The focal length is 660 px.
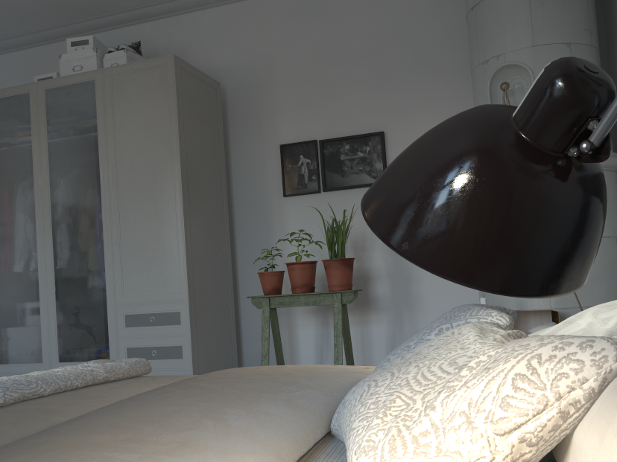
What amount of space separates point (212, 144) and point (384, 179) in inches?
150

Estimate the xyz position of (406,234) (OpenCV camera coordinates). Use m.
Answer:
(0.06, 0.00, 0.40)

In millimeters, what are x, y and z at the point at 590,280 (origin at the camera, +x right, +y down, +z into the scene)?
(1283, 225, 3039)

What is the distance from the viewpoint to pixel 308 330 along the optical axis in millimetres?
4206

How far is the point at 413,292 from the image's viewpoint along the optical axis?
4018mm

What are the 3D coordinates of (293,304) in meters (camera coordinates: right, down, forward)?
(-0.09, 0.42, 3.72)

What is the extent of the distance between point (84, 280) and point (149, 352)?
315 cm

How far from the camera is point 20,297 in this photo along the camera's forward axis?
6.40 m

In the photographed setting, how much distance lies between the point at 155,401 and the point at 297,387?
301 millimetres

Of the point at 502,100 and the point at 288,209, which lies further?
the point at 288,209

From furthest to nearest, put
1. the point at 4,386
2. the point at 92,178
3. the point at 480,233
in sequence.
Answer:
the point at 92,178 → the point at 4,386 → the point at 480,233

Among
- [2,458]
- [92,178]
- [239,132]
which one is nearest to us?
[2,458]

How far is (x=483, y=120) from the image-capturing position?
399 mm

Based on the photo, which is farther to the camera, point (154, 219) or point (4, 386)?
point (154, 219)

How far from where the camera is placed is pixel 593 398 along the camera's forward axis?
74cm

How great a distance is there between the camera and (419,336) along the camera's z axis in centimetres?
141

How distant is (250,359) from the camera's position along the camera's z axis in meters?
4.31

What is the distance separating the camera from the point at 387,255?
4.08m

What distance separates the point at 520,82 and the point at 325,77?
136 cm

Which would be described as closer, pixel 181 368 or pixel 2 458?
pixel 2 458

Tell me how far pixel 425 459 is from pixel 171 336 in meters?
3.08

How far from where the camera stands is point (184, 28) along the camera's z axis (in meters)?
4.60

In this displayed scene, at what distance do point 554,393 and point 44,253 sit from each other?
373cm
